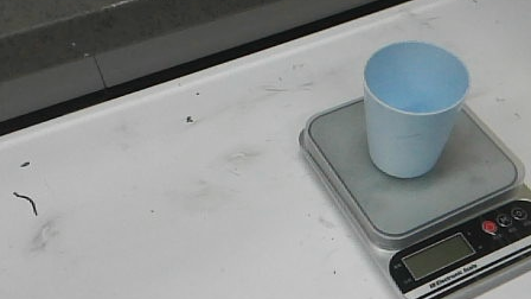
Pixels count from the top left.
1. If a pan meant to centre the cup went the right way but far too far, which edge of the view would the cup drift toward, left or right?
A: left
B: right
A: left
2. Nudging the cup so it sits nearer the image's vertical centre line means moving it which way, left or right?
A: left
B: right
A: left
